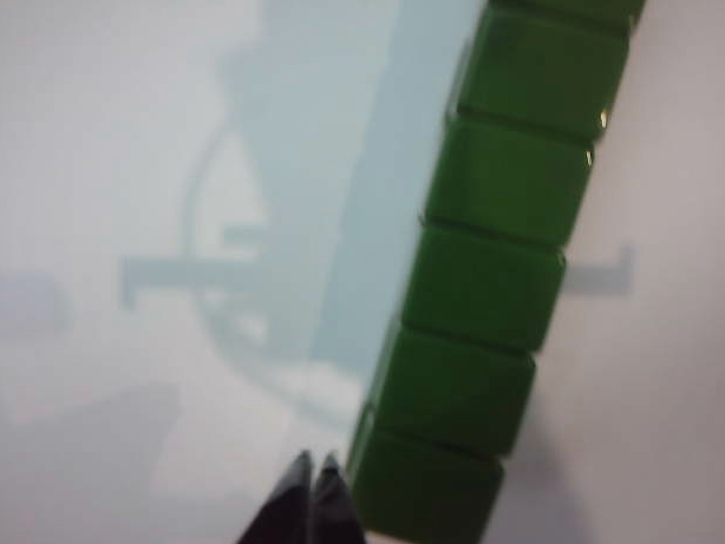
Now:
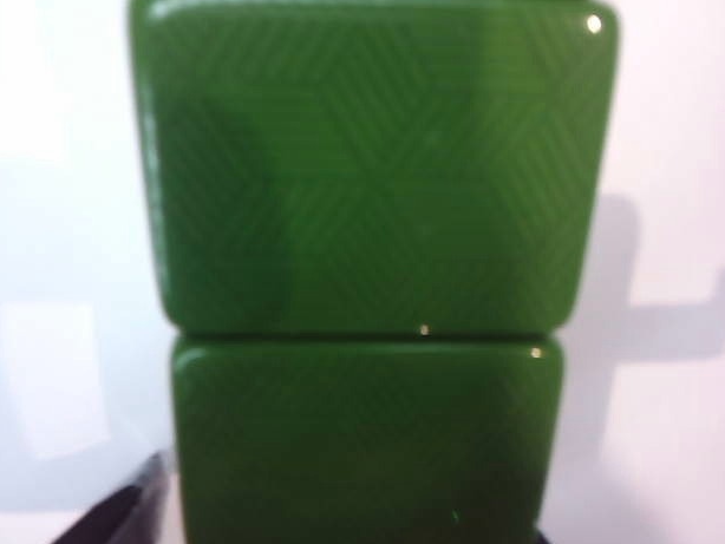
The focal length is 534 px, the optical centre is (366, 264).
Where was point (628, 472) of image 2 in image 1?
[572, 500]
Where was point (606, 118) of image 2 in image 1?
[557, 287]
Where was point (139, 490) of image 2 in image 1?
on the gripper
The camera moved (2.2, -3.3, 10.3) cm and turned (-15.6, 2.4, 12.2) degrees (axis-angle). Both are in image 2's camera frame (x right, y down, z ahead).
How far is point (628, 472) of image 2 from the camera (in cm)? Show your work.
Same point in image 1: (572, 500)
Lens distortion: small
With the camera's turn undone = (572, 500) rotated by (15.6, -2.4, -12.2) degrees = (561, 299)
Shift in y = 299 − 472 = -173 px
Pixels from centre = 299 − 264 = 35 px
Depth = (focal length × move down − pixels from centre × move ahead) ÷ shift = (534 × (-3.3) − 35 × 10.3) ÷ (-173) = (-1762.2 − 360.5) ÷ (-173) = -2122.7 ÷ (-173) = 12.3 cm
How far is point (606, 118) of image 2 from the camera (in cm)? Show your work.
Same point in image 1: (557, 287)
Lens distortion: small
With the camera's turn undone = (557, 287) rotated by (15.6, -2.4, -12.2) degrees = (523, 101)
Shift in x = 523 − 606 = -83 px
Pixels from centre = 523 − 366 = 157 px
Depth = (focal length × move right − pixels from centre × move ahead) ÷ shift = (534 × 2.2 − 157 × 10.3) ÷ (-83) = (1174.8 − 1617.1) ÷ (-83) = -442.3 ÷ (-83) = 5.3 cm
